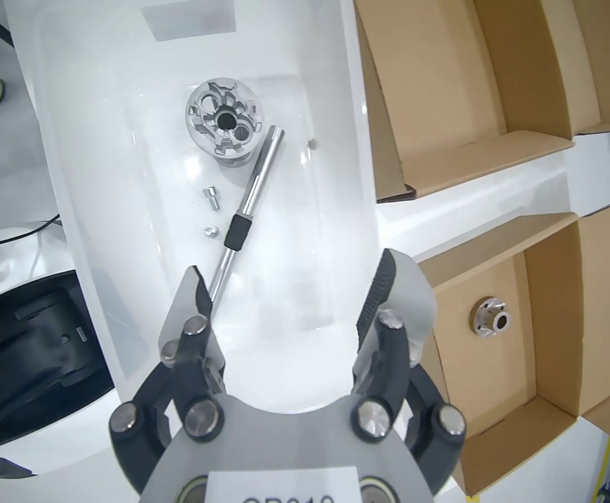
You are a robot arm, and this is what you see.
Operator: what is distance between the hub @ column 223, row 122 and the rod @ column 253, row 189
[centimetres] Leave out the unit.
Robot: 7.2
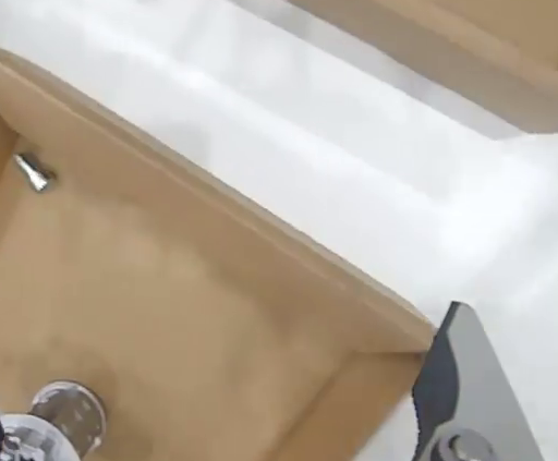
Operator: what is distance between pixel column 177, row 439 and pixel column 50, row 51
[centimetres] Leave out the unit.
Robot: 21.6
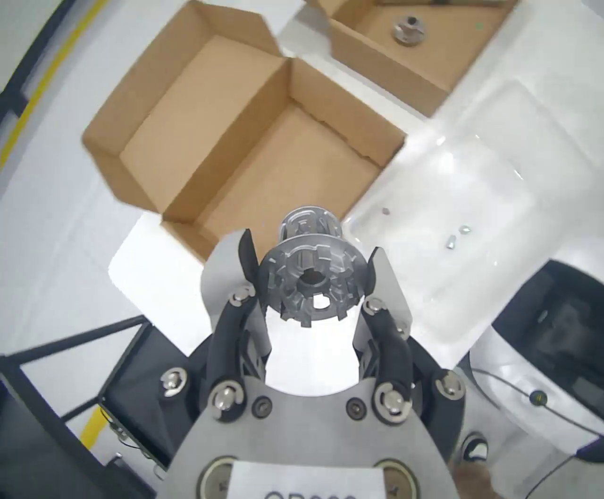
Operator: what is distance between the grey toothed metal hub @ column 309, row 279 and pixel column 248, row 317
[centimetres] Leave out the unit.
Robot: 4.4
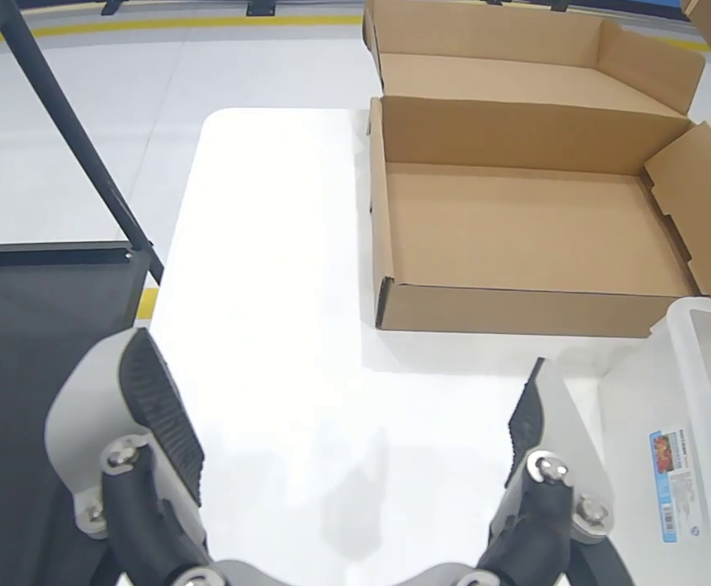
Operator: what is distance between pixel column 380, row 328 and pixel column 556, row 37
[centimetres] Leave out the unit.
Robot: 49.4
